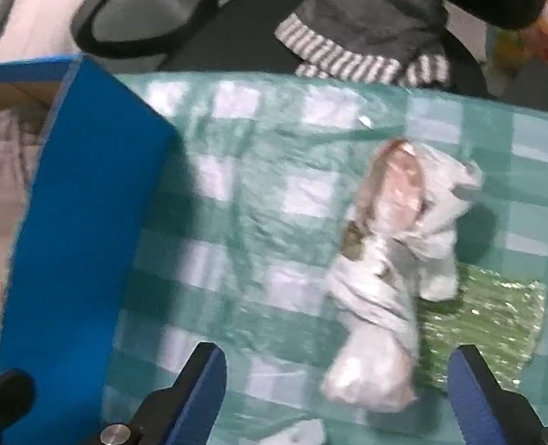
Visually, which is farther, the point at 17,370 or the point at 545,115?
the point at 545,115

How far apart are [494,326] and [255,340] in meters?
0.145

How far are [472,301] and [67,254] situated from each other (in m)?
0.236

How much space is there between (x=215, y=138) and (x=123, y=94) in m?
0.077

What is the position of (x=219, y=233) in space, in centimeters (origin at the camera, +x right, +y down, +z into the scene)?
(-3.7, 0.7, 28.5)

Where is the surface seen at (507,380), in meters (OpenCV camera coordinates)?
(0.130, 0.089, 0.201)

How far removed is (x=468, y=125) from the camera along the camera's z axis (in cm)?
24.9

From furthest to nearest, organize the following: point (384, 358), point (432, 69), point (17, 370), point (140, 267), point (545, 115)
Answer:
point (432, 69) > point (140, 267) > point (545, 115) > point (384, 358) > point (17, 370)

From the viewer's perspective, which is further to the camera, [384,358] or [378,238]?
[378,238]

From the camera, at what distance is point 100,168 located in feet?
0.817

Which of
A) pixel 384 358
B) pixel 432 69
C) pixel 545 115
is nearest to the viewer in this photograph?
pixel 384 358

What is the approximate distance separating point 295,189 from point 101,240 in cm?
13.2

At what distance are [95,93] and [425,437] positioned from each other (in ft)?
0.920

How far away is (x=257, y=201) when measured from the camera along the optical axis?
0.924 feet

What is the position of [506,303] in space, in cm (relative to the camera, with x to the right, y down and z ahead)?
(12.9, 4.4, 20.8)

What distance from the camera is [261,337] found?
10.23 inches

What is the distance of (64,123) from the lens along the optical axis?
21.2 centimetres

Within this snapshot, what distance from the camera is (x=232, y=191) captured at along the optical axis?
28.9 cm

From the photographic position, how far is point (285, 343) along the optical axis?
0.834 ft

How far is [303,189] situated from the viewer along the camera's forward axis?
10.76 inches

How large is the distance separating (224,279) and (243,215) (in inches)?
1.70

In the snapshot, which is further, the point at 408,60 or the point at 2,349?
the point at 408,60

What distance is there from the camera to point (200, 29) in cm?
64.0
